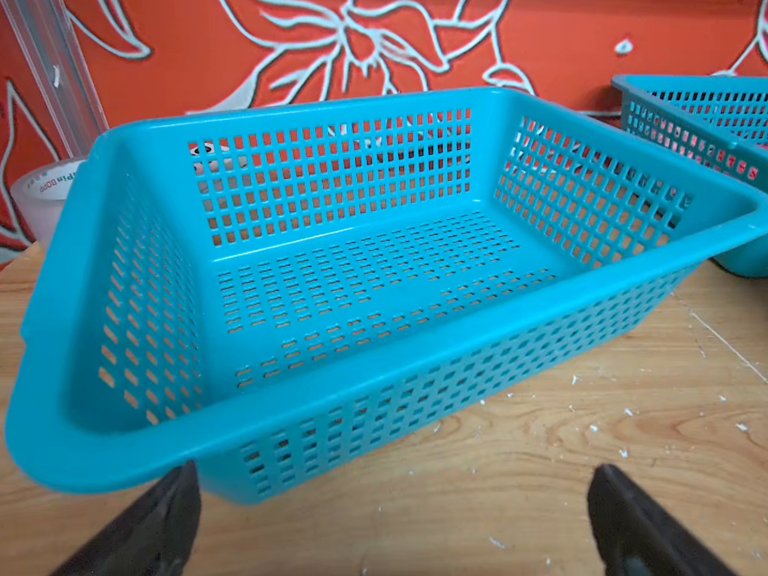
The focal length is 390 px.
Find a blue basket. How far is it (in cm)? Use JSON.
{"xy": [309, 274], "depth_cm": 31.6}
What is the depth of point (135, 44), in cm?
39.4
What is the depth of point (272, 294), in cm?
29.5
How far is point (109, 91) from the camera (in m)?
0.416
